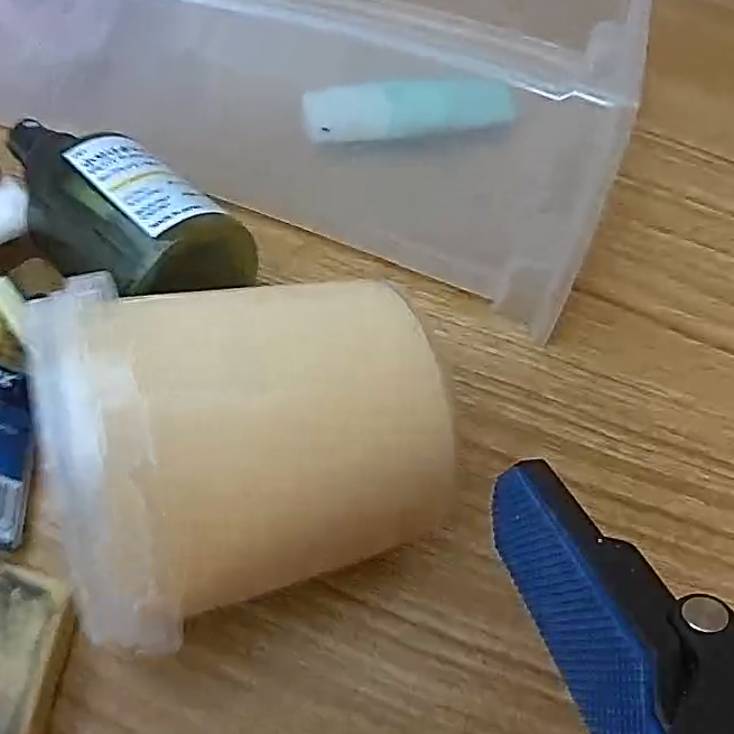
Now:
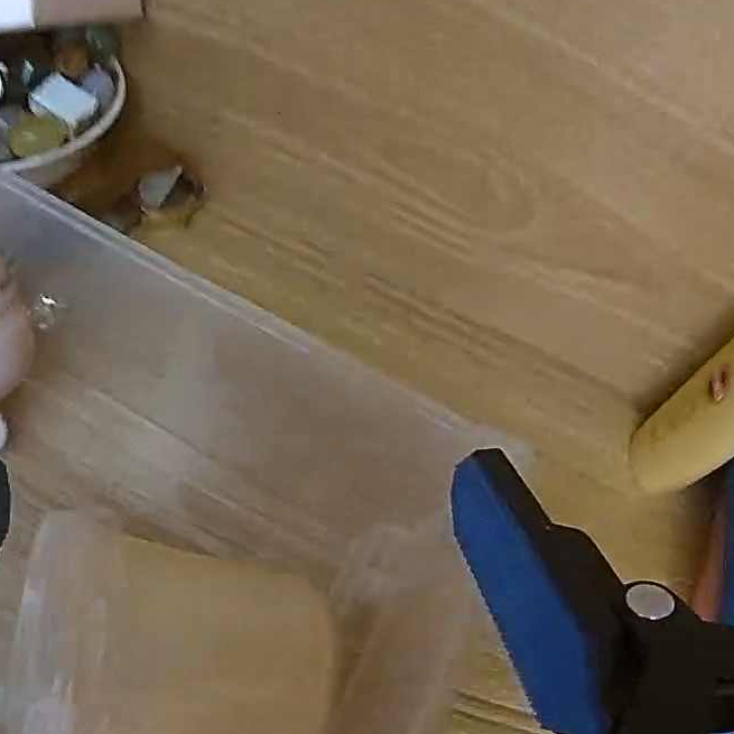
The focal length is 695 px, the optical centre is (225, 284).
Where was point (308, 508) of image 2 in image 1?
[538, 37]
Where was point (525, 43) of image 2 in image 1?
out of view
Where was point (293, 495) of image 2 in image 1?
[525, 31]
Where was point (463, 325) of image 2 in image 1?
out of view
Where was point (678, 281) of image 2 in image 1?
out of view
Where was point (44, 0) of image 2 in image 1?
out of view
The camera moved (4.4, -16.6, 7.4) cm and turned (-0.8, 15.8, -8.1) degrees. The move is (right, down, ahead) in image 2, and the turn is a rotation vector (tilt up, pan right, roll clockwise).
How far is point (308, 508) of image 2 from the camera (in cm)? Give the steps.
In image 1: (538, 37)
Lens distortion: too large to triangulate
Estimated depth: about 21.3 cm
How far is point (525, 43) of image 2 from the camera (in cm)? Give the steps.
In image 1: out of view, so can't triangulate
Estimated depth: about 21.0 cm
